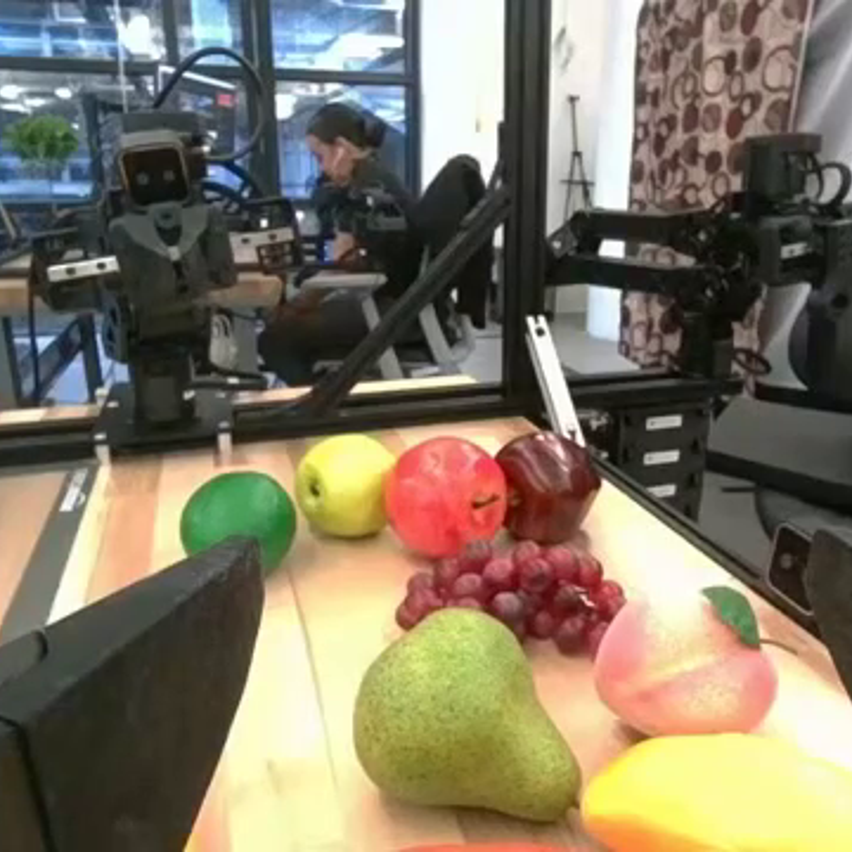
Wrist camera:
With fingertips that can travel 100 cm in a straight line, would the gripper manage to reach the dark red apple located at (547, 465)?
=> yes
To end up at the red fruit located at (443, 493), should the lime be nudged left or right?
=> right
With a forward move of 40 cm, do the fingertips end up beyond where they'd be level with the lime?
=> yes
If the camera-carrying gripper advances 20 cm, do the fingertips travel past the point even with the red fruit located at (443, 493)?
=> no
